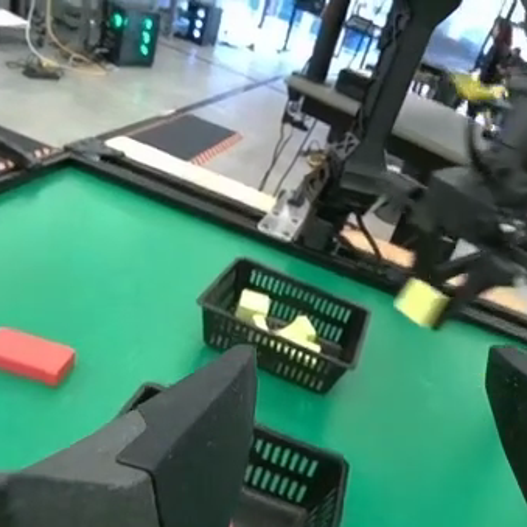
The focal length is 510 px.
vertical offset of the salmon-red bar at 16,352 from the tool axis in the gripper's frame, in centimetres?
down 13.2 centimeters
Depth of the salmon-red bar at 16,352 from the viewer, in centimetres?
about 40.1 centimeters
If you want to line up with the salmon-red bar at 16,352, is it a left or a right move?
left
